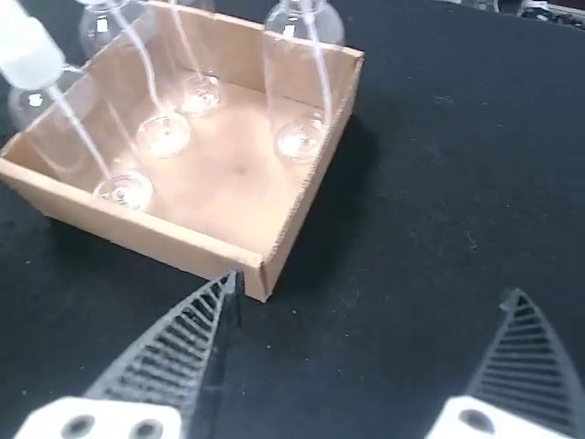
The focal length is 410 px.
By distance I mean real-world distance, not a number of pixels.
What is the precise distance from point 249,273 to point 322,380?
0.221 ft

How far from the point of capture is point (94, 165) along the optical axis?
218 mm

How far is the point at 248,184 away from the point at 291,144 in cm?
3.8

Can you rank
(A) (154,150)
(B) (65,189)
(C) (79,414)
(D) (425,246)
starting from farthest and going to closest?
(A) (154,150) > (D) (425,246) > (B) (65,189) > (C) (79,414)

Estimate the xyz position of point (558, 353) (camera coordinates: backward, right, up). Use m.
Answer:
(-0.088, 0.058, -0.029)

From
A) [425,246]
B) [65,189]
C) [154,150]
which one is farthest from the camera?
[154,150]

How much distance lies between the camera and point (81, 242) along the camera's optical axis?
25.0cm

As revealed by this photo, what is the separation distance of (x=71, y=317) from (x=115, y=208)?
7.5cm

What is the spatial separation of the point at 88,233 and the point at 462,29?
314 millimetres

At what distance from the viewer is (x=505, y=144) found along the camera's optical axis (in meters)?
0.274

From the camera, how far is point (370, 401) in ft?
0.664

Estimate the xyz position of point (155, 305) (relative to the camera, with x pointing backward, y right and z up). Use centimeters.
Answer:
(-23.0, -7.3, -5.0)

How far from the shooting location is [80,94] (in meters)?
0.188

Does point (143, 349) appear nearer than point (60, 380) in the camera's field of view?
Yes

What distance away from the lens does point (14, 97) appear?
177 millimetres

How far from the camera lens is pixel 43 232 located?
254 mm

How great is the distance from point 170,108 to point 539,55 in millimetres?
277

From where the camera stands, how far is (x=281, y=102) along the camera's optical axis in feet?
0.774

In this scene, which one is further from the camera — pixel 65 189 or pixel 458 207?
pixel 458 207

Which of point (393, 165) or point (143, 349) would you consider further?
point (393, 165)

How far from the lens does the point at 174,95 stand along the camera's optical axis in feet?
0.960

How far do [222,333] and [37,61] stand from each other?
138 millimetres

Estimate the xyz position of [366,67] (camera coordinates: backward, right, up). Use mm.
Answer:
(-316, 60, 113)
